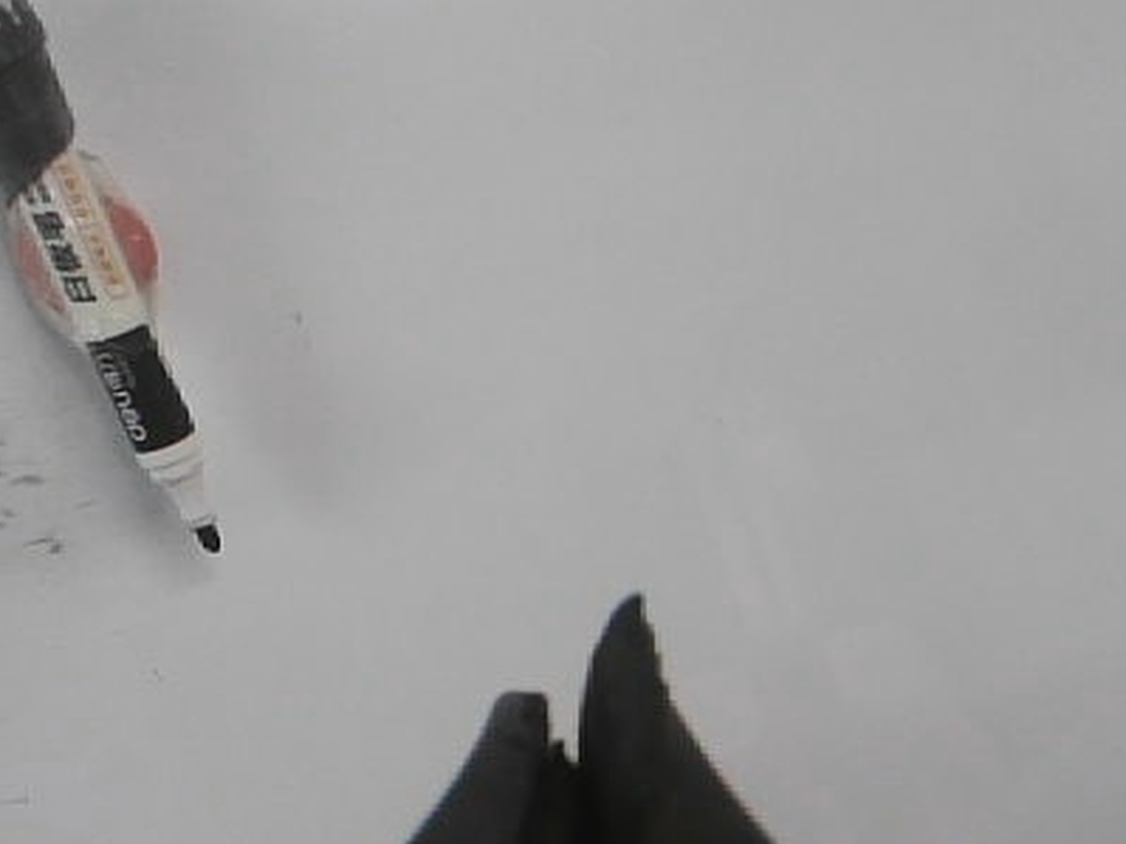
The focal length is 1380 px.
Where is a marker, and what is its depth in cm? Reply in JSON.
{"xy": [83, 246], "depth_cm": 29.6}
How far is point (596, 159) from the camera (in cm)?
34.5
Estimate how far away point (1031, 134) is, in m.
0.375
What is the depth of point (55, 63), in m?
0.307
